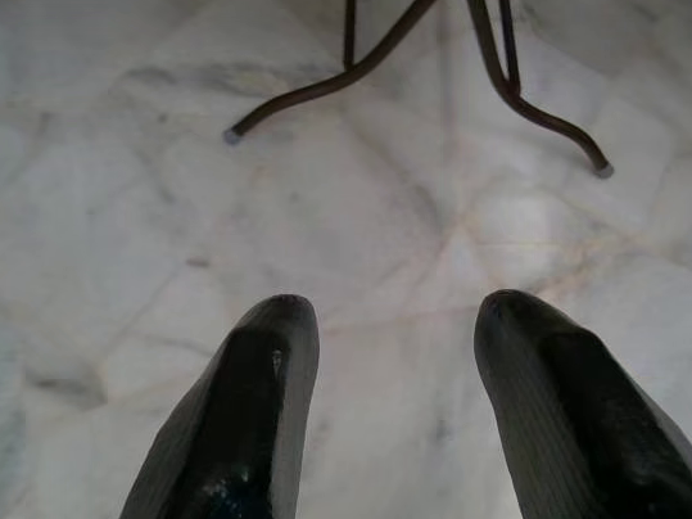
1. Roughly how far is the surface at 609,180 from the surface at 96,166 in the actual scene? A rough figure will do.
858 mm
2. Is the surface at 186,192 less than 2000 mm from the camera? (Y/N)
Y
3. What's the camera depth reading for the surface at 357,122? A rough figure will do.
902 mm
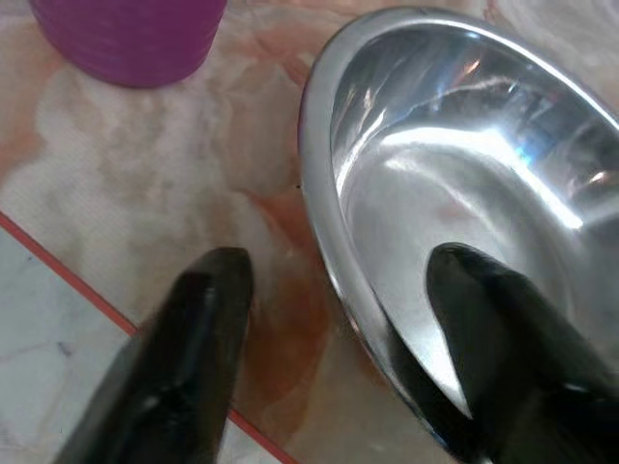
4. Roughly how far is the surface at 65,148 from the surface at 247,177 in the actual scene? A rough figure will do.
55 mm
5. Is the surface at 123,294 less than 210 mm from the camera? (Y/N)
Y
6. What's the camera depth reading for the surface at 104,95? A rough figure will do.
127 mm
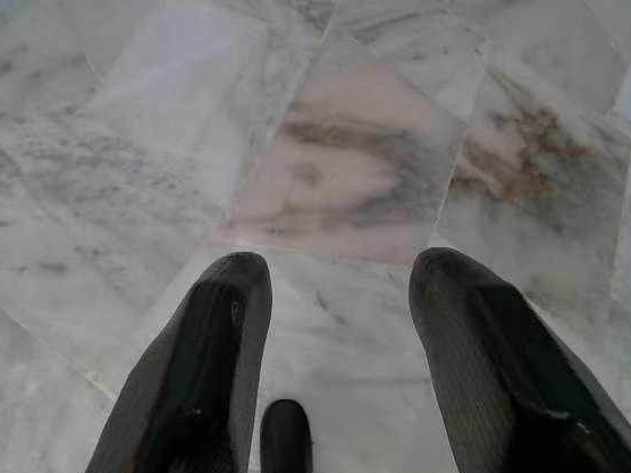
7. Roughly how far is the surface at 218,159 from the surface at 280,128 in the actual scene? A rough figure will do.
125 mm
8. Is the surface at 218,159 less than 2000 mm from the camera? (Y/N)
Y
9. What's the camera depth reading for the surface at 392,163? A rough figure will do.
819 mm
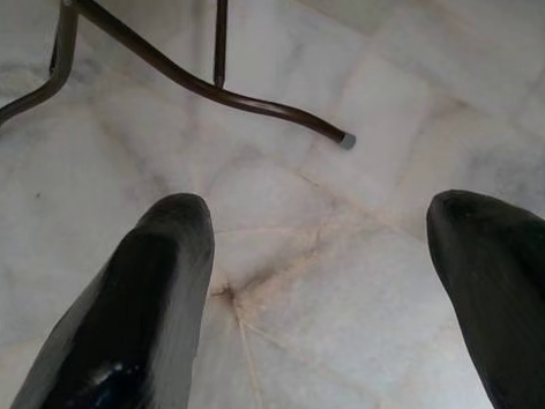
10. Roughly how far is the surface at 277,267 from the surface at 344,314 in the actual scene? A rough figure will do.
119 mm
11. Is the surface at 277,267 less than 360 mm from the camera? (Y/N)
N
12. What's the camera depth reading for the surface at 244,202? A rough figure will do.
745 mm
